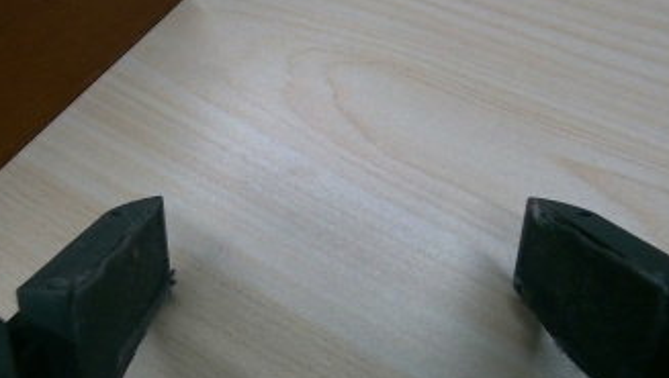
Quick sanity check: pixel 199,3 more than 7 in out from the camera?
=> Nope.
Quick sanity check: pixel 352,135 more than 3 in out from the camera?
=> Yep.
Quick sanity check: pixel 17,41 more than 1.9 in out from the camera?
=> Yep.
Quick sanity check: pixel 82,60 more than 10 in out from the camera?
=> Nope.
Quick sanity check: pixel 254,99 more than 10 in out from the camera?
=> Nope.
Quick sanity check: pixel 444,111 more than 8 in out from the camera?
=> Nope.
